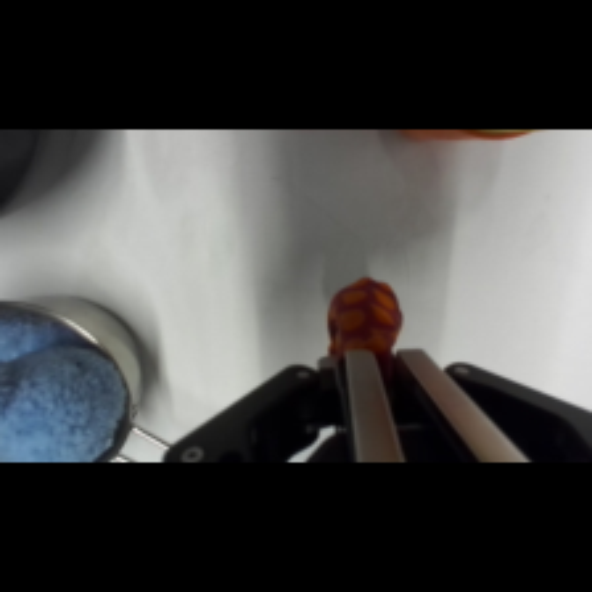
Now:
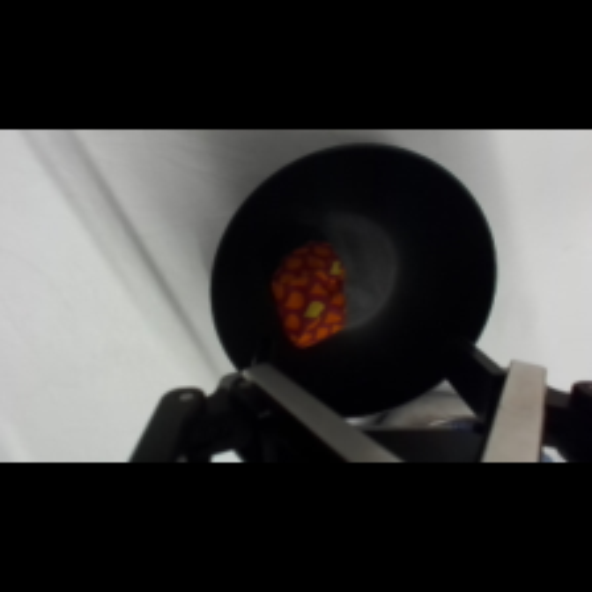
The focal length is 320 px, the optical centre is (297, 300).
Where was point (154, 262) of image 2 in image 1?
out of view
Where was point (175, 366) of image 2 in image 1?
out of view
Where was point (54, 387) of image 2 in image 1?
out of view
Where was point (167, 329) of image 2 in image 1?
out of view
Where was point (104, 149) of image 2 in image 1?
out of view
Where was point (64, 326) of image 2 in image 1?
out of view
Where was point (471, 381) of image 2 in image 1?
on the gripper
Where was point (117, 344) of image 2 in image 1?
out of view
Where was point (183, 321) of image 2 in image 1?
out of view
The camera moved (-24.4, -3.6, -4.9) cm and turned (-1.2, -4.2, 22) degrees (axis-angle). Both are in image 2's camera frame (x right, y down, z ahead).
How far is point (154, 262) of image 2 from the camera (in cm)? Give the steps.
In image 1: out of view, so can't triangulate
Estimated depth ≈ 24.3 cm
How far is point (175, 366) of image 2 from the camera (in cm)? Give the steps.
In image 1: out of view, so can't triangulate
Estimated depth ≈ 26.9 cm
